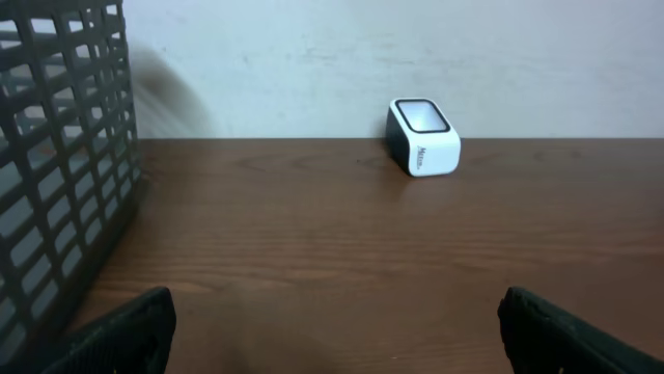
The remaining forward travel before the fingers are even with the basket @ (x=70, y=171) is 16.4 cm.
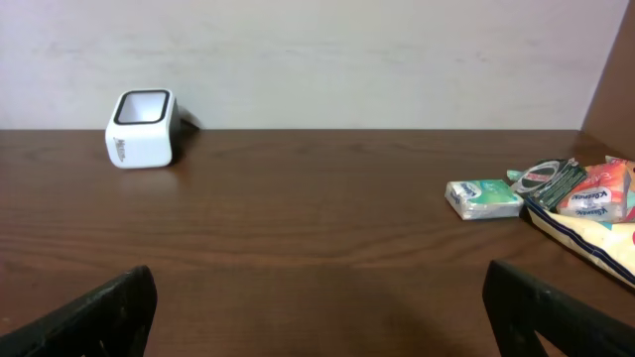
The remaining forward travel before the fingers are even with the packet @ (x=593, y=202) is 22.0 cm.
